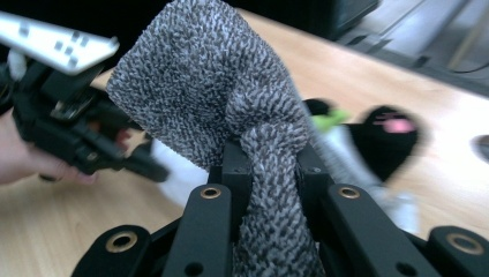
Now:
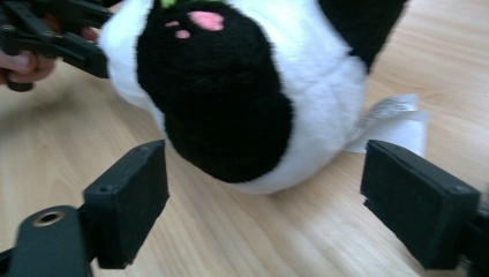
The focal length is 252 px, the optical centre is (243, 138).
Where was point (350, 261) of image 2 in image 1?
out of view
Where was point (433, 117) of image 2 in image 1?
[420, 207]
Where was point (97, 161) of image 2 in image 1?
hidden
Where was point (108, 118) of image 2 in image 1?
[141, 195]
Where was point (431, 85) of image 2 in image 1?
[416, 178]
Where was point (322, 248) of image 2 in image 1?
out of view
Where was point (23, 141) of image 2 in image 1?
[52, 218]
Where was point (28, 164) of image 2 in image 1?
[63, 245]
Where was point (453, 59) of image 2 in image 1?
[428, 154]
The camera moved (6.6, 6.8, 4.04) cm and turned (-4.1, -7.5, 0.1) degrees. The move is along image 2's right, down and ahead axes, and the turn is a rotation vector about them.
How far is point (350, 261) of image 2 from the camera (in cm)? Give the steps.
Same point in image 1: out of view, so can't triangulate
Estimated depth ≈ 14.5 cm
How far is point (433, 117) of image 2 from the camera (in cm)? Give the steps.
Same point in image 1: (420, 207)
Lens distortion: small
With the camera's turn undone = (420, 207) rotated by (4.1, 7.5, -0.1) degrees = (471, 194)
Shift in y = 194 − 117 = 77 px
Pixels from centre = 194 − 138 = 56 px
Depth = (focal length × move down − pixels from centre × move ahead) ÷ shift = (252 × 6.8 − 56 × 4.04) ÷ 77 = (1713.6 − 226.24) ÷ 77 = 1487.36 ÷ 77 = 19.3 cm
